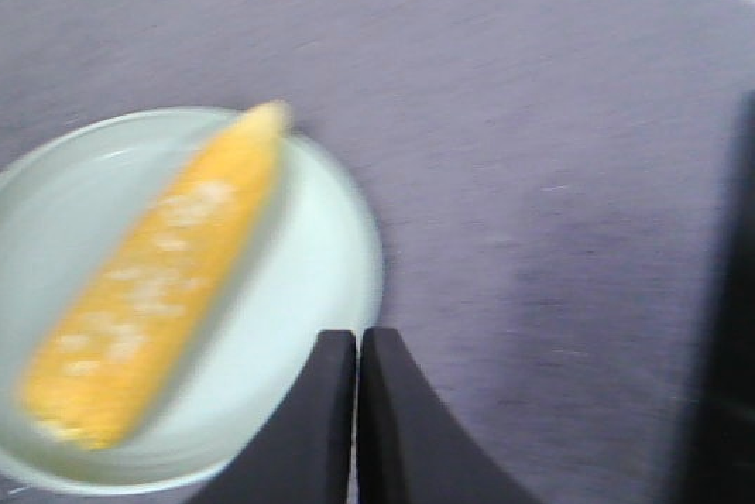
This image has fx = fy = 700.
How wide does the hand have to open to take the cob at x=92, y=383 (mm)? Leave out the unit.
Answer: 44
What size is the cob at x=92, y=383 along its longest edge (mm)? Leave out the unit.
Answer: 185
Please estimate how far the cob at x=92, y=383 lies from the plate at x=13, y=257. Answer in mm. Leave out the unit.
Answer: 102
Would you say the cob at x=92, y=383 or the plate at x=13, y=257 is farther from the camera?
Answer: plate
